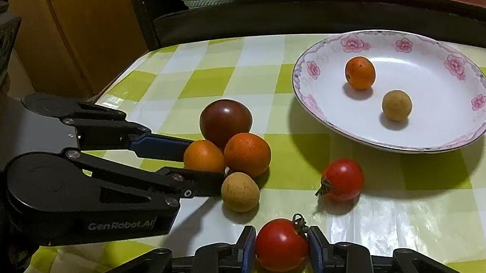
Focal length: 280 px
(1) Before I do anything, I need to know how wide the tomato near (342, 178) is.
A. 27 mm B. 48 mm
Solution: A
(2) In three-dimensional space, how far apart are the tomato near (342, 178) and the white flowered plate near (454, 105)?
A. 138 mm B. 96 mm
Solution: A
(3) If I'm looking through this camera, how far away is the white flowered plate near (454, 105)?
A. 138 mm B. 208 mm
Solution: B
